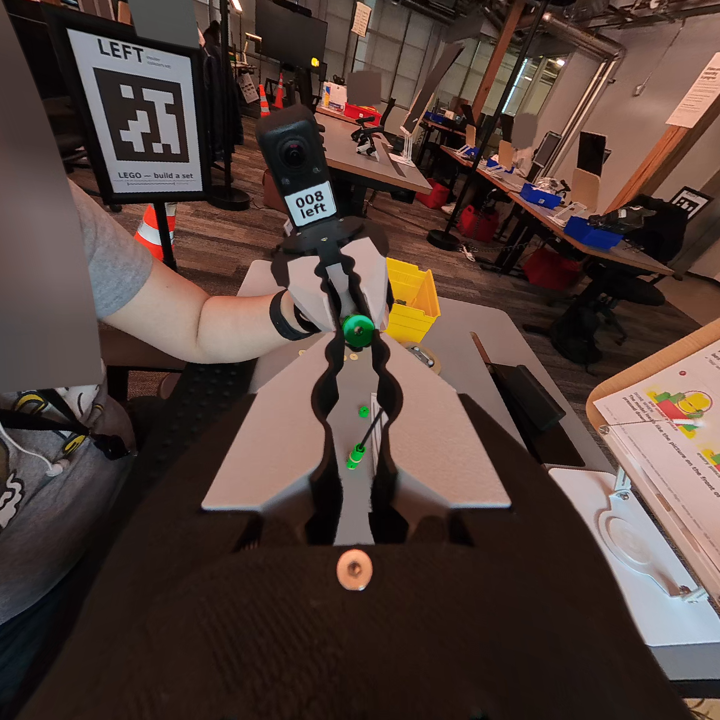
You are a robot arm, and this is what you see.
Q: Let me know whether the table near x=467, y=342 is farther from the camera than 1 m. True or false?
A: False.
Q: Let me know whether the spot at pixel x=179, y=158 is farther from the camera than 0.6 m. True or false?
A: True.
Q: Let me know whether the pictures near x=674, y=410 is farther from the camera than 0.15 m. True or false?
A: True.
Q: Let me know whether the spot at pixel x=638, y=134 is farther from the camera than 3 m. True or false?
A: True.
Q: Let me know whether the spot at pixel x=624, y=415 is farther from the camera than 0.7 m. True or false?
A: False.
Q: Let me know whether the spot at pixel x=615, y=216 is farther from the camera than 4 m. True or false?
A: False.
